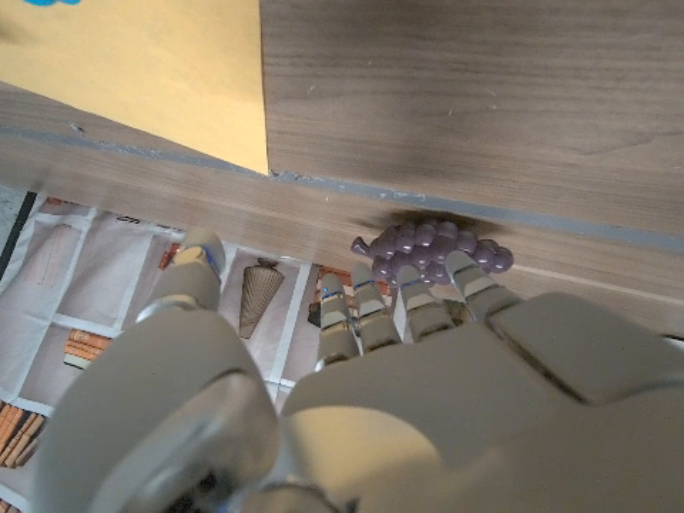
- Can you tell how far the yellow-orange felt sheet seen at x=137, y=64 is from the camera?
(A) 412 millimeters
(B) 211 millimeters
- (B)
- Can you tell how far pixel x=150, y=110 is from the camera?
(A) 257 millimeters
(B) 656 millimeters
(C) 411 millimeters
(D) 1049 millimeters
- (A)
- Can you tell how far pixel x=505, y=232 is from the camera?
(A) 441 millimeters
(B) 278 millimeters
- (B)
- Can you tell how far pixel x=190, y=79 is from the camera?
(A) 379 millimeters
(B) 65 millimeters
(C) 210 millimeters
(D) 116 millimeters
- (C)
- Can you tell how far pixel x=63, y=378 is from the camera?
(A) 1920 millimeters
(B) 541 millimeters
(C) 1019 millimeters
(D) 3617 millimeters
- (B)
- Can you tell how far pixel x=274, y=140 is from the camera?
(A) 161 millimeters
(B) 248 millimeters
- (B)
